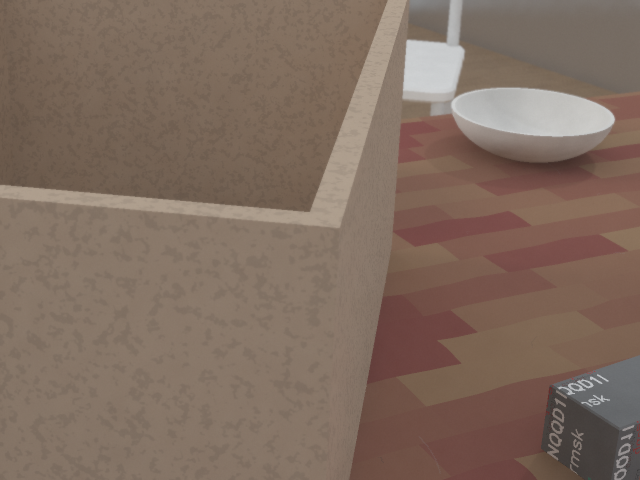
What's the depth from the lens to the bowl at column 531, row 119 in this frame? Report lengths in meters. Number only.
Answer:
1.017
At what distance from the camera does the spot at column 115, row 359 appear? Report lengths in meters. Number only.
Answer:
0.391
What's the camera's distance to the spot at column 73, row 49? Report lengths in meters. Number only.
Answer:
0.740
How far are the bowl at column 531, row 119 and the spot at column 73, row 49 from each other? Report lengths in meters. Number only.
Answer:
0.434
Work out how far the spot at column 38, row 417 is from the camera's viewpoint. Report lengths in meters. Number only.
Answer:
0.404
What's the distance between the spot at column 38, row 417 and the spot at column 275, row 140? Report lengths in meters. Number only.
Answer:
0.371
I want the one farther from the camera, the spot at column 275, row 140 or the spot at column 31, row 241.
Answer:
spot at column 275, row 140
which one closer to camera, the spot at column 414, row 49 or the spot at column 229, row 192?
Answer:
spot at column 229, row 192
